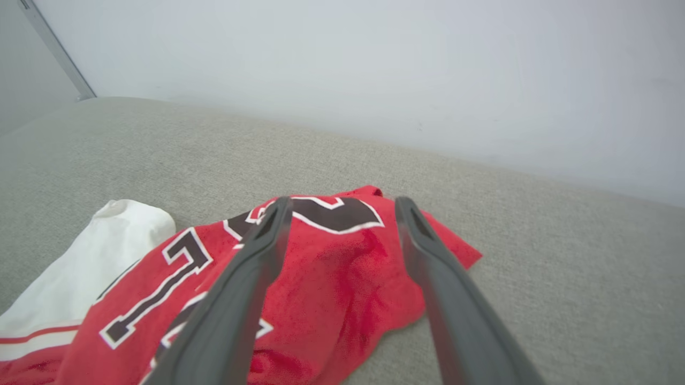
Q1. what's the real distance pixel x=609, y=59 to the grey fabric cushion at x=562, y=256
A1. Approximately 27.4 centimetres

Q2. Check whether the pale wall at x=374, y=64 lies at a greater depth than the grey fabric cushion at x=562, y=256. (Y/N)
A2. Y

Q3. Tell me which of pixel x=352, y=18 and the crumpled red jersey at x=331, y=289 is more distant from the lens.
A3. Pixel x=352, y=18

